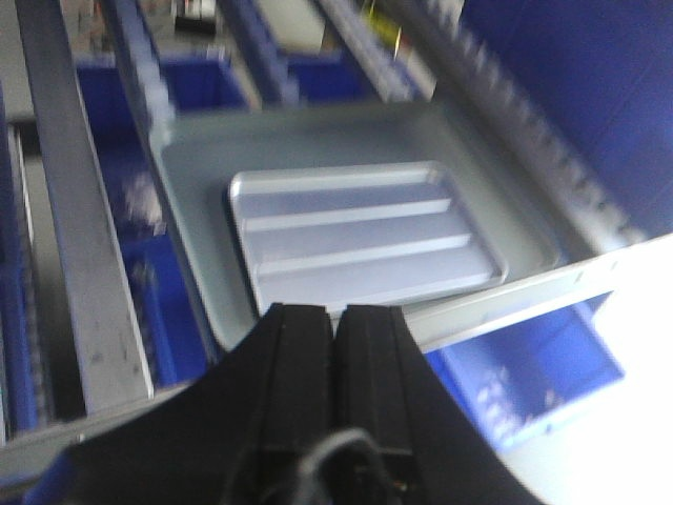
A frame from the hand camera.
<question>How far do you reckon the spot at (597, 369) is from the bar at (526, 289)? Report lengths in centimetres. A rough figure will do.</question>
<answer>68 centimetres.</answer>
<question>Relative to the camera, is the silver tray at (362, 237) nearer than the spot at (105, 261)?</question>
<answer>Nope.</answer>
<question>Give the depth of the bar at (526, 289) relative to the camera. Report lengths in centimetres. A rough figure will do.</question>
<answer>46 centimetres.</answer>
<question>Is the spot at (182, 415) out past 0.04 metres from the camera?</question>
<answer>Yep.</answer>
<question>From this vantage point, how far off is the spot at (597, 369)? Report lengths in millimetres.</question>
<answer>1001 millimetres.</answer>
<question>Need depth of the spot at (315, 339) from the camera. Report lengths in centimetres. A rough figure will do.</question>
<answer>10 centimetres.</answer>
